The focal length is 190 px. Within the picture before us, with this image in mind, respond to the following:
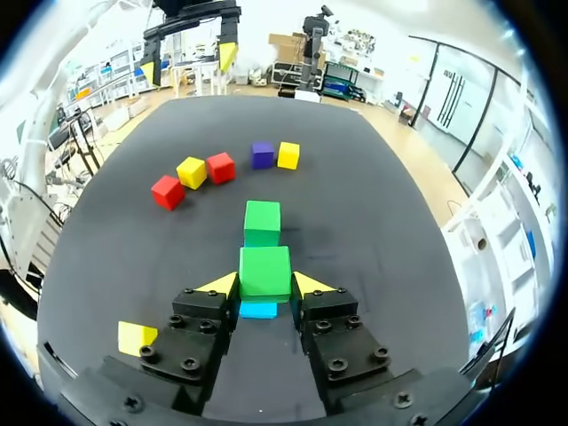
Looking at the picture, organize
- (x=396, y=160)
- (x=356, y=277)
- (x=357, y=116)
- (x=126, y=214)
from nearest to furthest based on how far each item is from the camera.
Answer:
(x=356, y=277) → (x=126, y=214) → (x=396, y=160) → (x=357, y=116)

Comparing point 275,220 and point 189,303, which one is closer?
point 189,303

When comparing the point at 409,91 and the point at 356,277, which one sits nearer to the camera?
the point at 356,277

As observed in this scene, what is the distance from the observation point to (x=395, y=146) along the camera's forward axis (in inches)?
83.18

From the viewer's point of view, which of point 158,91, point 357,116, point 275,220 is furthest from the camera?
point 158,91

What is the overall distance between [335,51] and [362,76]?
90.0cm

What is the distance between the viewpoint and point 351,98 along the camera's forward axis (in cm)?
336.5

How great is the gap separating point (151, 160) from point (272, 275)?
31.6 cm

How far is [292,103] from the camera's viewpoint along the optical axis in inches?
20.06

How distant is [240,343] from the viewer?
5.32 inches

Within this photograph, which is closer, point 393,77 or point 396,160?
point 396,160

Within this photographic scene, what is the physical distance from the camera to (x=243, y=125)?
38.3 centimetres

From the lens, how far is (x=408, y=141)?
236.7 cm

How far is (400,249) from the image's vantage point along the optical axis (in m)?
0.213

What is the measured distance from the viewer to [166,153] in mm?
303

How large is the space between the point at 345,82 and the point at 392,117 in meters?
1.273

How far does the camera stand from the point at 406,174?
0.338 meters

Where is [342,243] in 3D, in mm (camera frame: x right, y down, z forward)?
(86, 45, 215)

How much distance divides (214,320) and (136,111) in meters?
3.465

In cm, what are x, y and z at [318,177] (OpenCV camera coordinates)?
(7.5, -4.7, 29.1)

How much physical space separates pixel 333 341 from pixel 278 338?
0.120m

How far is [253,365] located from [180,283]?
0.108 m

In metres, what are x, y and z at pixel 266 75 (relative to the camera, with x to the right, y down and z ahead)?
(-0.095, -2.703, 3.192)
